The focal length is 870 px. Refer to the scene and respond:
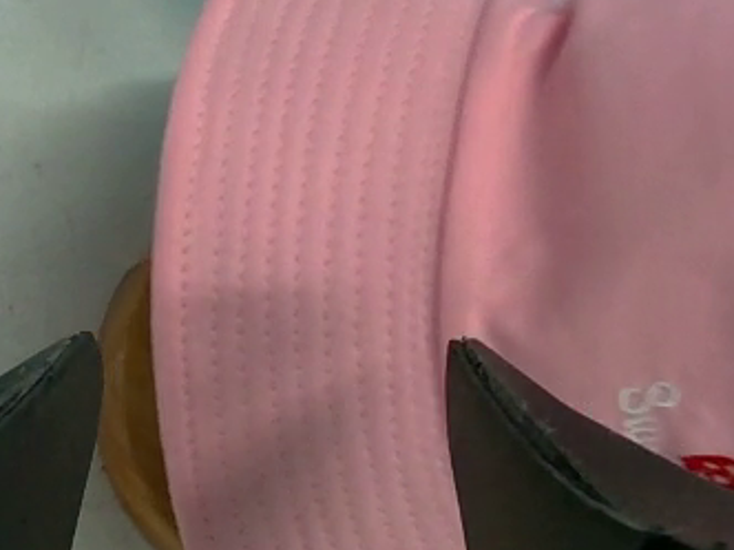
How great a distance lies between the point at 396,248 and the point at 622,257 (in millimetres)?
46

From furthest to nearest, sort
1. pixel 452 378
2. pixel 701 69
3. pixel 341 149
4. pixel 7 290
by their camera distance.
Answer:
pixel 7 290 → pixel 341 149 → pixel 701 69 → pixel 452 378

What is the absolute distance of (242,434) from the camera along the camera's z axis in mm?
189

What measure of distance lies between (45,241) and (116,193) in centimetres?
3.7

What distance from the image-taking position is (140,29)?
1.155 feet

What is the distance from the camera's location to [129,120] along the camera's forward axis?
0.339 meters

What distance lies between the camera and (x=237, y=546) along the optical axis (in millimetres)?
192

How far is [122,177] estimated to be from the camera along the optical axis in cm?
33.2

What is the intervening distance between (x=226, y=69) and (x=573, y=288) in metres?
0.087

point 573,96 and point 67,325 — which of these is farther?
point 67,325

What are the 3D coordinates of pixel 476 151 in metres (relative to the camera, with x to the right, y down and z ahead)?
(0.023, -0.026, 0.186)

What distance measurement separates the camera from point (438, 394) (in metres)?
0.193

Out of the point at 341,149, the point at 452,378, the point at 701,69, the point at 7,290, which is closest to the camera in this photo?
the point at 452,378

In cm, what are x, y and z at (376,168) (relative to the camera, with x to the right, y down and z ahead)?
(0.2, -2.3, 18.7)

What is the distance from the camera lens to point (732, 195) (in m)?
0.160

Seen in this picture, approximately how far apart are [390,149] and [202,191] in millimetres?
41

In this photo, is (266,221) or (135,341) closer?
(266,221)

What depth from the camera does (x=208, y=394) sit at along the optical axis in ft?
0.612

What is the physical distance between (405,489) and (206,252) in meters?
0.068

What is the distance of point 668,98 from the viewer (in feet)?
0.550

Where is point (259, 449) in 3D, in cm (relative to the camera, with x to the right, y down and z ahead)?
(-2.4, 3.8, 19.0)

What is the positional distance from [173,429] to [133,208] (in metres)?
0.165
